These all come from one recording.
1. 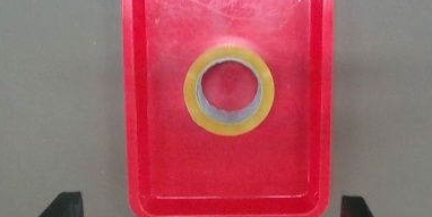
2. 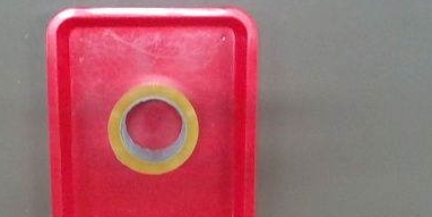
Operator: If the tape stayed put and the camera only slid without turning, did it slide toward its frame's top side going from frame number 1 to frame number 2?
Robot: Yes.
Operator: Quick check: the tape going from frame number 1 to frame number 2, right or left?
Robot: Left.
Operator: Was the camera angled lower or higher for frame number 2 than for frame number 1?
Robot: Higher.
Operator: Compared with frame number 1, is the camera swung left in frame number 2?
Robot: No.
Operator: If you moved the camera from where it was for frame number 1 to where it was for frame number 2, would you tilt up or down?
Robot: Up.
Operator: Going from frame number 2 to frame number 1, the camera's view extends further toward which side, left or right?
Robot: Left.
